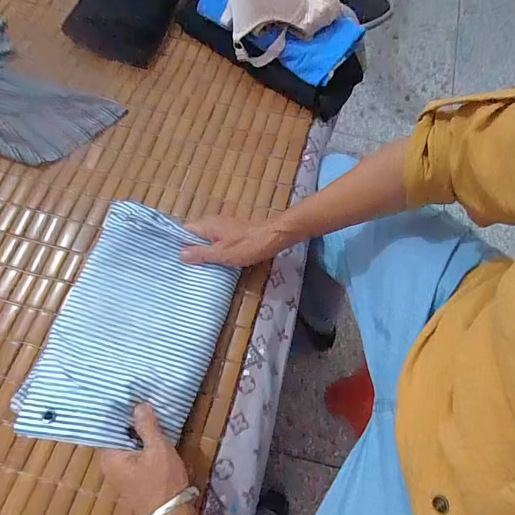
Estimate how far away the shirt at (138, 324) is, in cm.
41.0
